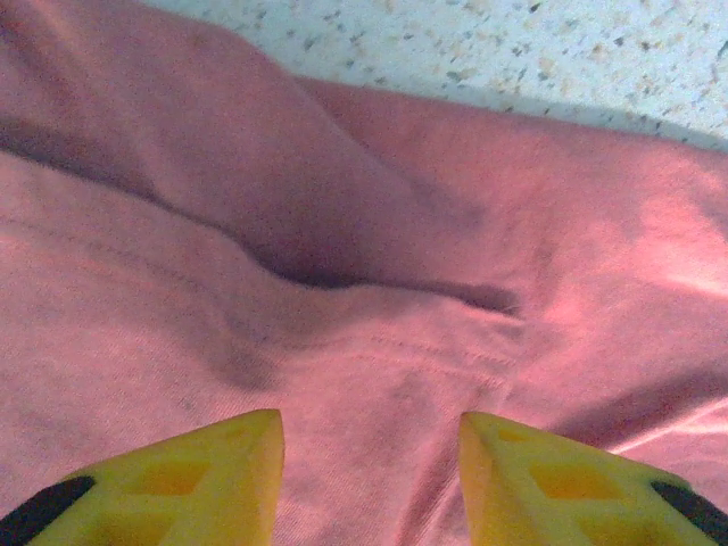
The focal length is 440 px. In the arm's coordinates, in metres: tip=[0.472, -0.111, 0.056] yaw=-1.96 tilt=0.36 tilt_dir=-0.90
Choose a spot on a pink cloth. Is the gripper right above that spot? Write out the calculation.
Pink cloth: at (527, 270)
Where the gripper would land: (349, 374)
Error right in the image ≈ 0.054 m
Error up in the image ≈ 0.029 m
Image right, in the arm's axes = (cos(yaw), sin(yaw)) = (cos(-1.96), sin(-1.96)) = (-0.379, -0.925)
Image up, in the arm's axes = (-sin(yaw), cos(yaw)) = (0.925, -0.379)
Move = error right · image right + error up · image up = 0.054 · (-0.379, -0.925) + 0.029 · (0.925, -0.379) = (0.006, -0.061) m
Goal = tip + move = (0.472, -0.111) + (0.006, -0.061) = (0.478, -0.172) m
Length of the move = √(0.006² + (-0.061)²) = 0.061 m
Lined up (within 0.02 m)? 0.061 ≥ 0.02, so no
